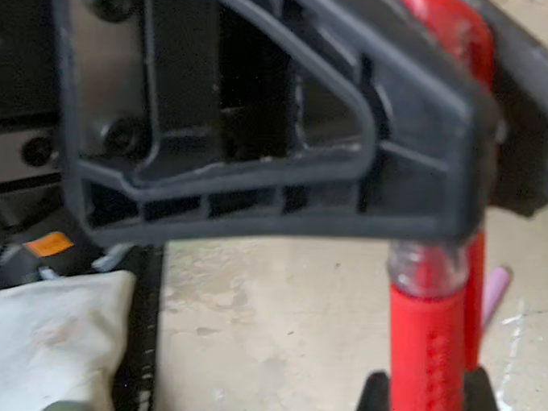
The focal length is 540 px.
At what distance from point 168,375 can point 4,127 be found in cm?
27.5

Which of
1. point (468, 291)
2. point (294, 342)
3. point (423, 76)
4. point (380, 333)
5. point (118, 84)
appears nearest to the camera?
point (423, 76)

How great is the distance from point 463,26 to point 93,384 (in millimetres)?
301

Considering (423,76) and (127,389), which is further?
(127,389)

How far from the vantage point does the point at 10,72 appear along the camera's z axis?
101mm

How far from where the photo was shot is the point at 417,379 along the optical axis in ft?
0.252

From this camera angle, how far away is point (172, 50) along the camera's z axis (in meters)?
0.092

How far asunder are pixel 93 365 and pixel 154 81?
268mm

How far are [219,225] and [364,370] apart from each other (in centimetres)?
23.8

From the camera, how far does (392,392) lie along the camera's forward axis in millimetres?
82

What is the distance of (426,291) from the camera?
70 mm

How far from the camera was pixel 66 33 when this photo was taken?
9.3 centimetres

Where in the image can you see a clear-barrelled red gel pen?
(425,265)

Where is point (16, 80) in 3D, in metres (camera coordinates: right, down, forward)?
(-0.042, -0.021, 0.102)

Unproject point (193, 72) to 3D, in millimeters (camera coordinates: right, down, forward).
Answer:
(-13, -21, 95)

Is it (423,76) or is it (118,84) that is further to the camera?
(118,84)

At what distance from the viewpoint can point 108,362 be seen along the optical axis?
13.69 inches

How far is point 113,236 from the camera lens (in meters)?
0.104
